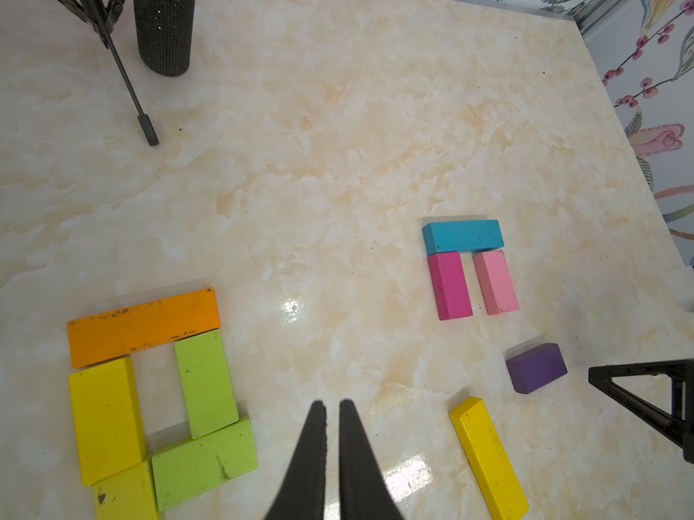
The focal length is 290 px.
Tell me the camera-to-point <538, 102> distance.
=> 17.0 inches
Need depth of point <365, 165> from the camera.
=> 11.8 inches
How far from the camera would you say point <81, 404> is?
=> 6.6 inches
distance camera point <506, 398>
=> 11.6 inches
